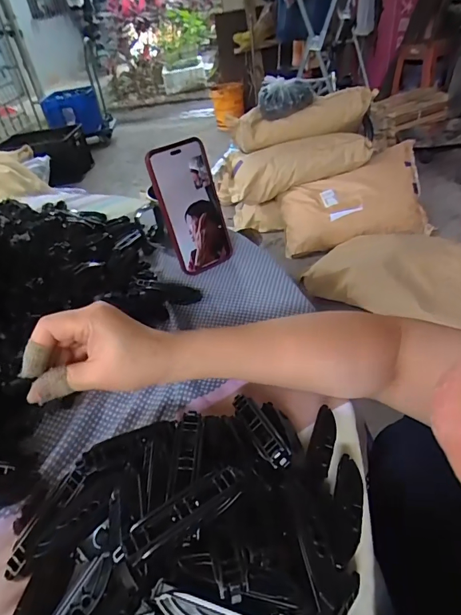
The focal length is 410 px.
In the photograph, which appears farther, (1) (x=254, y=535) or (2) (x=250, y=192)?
(2) (x=250, y=192)

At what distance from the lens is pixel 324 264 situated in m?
1.67

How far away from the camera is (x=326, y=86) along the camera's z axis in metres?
2.52

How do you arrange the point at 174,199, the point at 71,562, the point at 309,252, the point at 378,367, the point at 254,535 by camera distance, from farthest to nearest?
the point at 309,252, the point at 174,199, the point at 378,367, the point at 71,562, the point at 254,535

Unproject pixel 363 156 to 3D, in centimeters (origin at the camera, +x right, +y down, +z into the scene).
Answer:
(62.4, -71.0, 192.6)

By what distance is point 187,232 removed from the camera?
0.53 meters

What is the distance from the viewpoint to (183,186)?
0.51 metres

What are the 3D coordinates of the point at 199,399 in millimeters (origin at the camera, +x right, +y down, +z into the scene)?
(-28, 84, 374)

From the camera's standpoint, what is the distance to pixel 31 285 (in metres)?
0.45

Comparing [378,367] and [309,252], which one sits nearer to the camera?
[378,367]

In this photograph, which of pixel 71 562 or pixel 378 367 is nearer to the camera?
pixel 71 562

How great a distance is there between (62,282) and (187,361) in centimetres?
22.5

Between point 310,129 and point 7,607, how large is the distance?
217.4 cm

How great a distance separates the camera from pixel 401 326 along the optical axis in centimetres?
35.2

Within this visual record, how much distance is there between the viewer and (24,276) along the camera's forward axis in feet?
1.46

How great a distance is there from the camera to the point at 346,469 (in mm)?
303

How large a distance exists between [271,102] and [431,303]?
4.019 feet

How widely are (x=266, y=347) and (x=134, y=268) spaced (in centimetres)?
24.6

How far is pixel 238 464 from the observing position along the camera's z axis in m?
0.29

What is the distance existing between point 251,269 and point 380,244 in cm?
132.9

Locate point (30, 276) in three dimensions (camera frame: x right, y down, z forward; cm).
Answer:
(-21.9, -3.4, 45.0)

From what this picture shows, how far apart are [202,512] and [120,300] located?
280mm

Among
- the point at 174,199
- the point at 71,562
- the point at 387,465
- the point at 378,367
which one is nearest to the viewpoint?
the point at 71,562
